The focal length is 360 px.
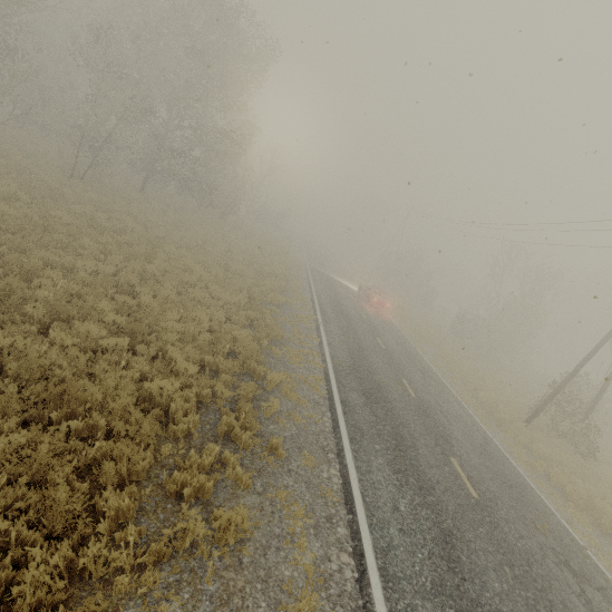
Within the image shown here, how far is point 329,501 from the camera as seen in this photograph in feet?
22.1

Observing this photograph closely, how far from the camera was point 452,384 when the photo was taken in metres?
19.2

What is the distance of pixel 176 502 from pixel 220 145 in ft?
85.1

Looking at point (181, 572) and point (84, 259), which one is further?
point (84, 259)

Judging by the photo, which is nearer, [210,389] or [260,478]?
[260,478]

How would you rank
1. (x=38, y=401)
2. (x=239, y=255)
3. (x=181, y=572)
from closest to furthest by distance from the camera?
(x=181, y=572) → (x=38, y=401) → (x=239, y=255)

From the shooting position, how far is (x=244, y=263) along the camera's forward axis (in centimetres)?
2142

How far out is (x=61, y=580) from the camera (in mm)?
3660

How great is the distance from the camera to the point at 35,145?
25.0 meters

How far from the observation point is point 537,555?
7.65m

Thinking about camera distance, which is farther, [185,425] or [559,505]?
[559,505]

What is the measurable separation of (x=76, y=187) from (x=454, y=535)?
2214cm

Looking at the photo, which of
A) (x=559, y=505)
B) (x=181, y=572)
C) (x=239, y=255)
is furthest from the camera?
(x=239, y=255)

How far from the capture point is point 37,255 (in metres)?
10.3

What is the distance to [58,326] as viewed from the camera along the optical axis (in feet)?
26.5

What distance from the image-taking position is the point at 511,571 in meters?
6.76

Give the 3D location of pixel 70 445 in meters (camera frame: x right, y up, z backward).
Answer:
(-3.63, -2.17, -5.60)

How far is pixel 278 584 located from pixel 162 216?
74.0 feet

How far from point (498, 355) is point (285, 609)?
104ft

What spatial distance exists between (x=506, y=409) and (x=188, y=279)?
56.1 ft

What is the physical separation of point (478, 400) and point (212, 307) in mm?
14337

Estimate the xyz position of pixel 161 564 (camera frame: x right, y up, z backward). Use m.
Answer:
(-1.82, -3.28, -4.47)

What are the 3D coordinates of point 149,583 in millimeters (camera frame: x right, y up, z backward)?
(-1836, -3287, -4176)
